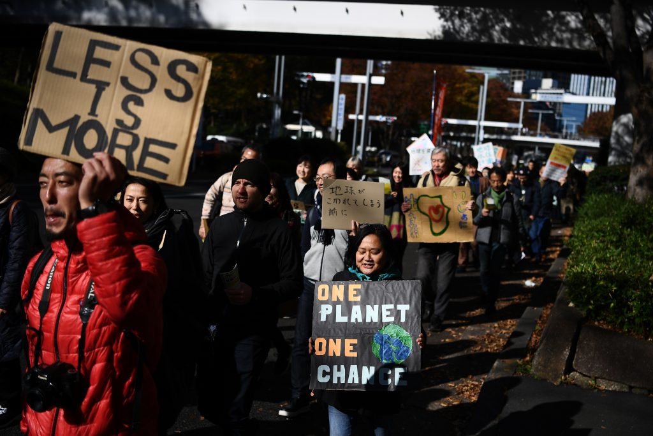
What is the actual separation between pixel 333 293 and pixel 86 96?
5.67 ft

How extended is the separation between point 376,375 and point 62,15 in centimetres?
2049

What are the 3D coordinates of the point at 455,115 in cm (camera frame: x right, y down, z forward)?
(1353, -1069, 7638)

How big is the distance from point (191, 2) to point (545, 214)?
40.2 ft

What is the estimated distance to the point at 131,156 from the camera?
2926mm

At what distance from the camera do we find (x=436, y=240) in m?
8.21

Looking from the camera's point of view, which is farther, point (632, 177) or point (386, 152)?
point (386, 152)

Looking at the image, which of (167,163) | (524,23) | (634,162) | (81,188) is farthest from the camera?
(524,23)

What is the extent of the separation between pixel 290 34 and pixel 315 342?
61.0ft

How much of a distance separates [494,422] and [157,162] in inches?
142

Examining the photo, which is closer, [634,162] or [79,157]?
[79,157]

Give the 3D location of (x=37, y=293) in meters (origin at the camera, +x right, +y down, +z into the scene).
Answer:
(-1.11, 0.29, 2.81)

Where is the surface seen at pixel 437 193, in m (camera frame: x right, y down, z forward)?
(1.26, -0.27, 8.23)

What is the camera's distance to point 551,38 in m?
20.5

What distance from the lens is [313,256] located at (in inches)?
229

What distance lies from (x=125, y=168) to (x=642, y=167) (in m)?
10.2

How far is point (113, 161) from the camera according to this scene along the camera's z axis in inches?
99.3

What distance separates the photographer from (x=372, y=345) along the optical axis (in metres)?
3.96

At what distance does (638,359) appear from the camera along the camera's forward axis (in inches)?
230

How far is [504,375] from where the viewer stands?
20.7 ft

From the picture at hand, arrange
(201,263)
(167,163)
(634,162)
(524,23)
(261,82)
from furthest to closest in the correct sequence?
1. (261,82)
2. (524,23)
3. (634,162)
4. (201,263)
5. (167,163)

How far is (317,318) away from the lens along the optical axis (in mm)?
4027

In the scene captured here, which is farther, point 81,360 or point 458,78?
point 458,78
